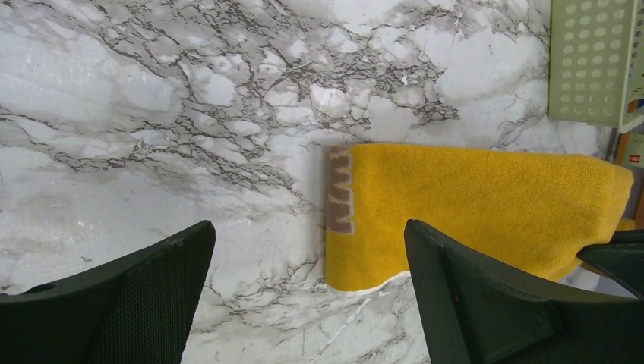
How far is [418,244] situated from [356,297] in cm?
22.6

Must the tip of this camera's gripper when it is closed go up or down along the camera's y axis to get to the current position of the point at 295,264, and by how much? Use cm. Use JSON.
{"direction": "down", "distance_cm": 5.1}

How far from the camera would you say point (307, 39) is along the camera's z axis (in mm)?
251

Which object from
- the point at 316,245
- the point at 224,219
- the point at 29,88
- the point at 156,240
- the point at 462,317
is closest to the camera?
the point at 462,317

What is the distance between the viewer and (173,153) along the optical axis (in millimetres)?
222

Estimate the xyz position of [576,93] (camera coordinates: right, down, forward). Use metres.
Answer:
(0.312, -0.115, 0.404)

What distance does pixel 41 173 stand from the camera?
0.189 metres

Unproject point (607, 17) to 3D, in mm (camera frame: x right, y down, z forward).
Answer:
(306, -183, 353)

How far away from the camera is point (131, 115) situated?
0.205 m

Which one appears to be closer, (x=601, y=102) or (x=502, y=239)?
(x=502, y=239)

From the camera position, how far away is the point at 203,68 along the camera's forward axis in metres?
0.220

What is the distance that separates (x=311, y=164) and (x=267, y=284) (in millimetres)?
110

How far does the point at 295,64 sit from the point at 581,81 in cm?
36.5

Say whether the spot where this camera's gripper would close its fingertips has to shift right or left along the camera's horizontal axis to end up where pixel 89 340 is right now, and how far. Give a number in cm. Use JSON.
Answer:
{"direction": "left", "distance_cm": 4.3}

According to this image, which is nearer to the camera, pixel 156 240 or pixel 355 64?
pixel 156 240

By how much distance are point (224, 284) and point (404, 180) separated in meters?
0.167

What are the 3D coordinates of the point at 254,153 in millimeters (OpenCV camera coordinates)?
(-54, -25, 251)

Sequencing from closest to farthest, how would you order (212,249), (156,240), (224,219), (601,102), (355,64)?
(212,249) → (156,240) → (224,219) → (355,64) → (601,102)

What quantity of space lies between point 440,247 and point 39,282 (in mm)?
236

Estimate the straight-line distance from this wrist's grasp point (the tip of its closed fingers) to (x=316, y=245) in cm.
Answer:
15.4

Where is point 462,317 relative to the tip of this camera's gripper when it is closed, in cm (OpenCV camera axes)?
(4.6, 1.8, -5.8)

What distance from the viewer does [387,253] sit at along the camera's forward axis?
0.963 feet

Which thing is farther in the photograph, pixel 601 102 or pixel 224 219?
pixel 601 102

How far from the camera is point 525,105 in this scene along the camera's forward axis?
41.5 cm

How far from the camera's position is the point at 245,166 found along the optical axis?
0.250 m

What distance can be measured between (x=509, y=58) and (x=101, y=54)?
39.9 cm

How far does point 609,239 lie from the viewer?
0.780ft
